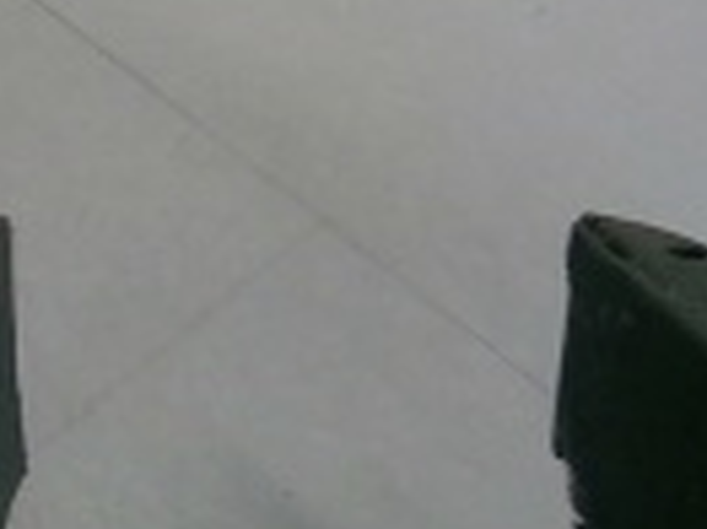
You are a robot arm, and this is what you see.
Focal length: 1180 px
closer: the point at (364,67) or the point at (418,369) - the point at (418,369)
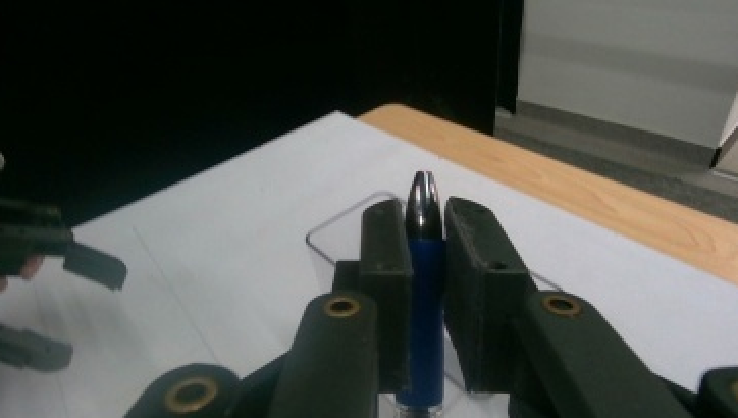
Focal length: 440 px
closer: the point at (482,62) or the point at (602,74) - the point at (482,62)
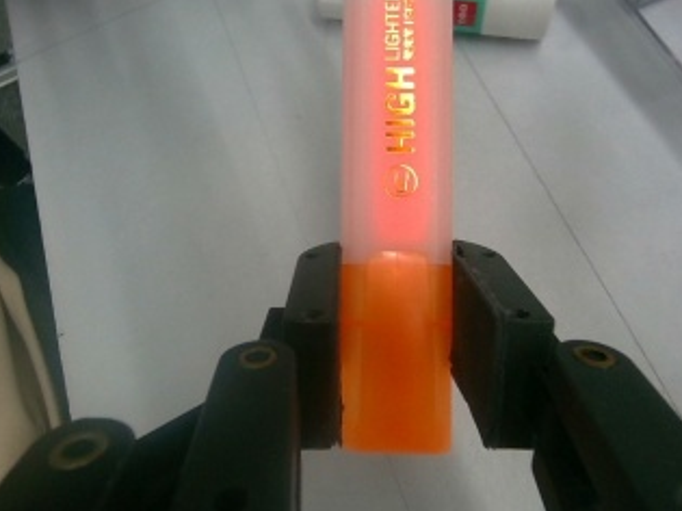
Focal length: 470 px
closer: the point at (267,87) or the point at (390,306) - the point at (390,306)
